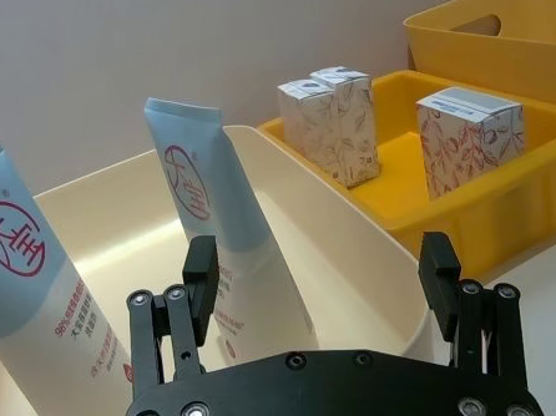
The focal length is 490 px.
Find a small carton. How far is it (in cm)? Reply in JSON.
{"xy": [471, 131], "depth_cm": 29.5}
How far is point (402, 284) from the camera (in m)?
0.252
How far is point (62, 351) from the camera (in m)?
0.220
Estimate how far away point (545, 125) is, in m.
0.359
